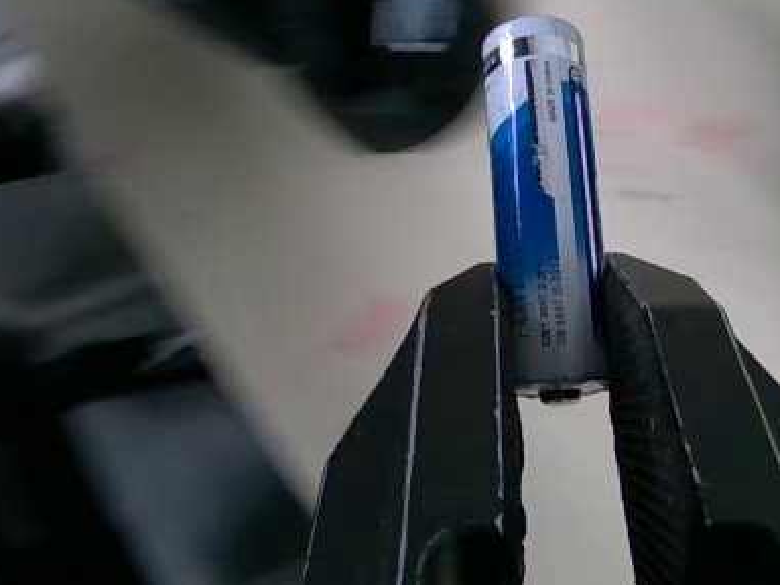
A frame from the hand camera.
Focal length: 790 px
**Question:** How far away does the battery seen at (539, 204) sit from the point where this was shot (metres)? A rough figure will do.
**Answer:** 0.10 m.

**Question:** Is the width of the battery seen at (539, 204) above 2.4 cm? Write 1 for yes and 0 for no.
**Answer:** 0

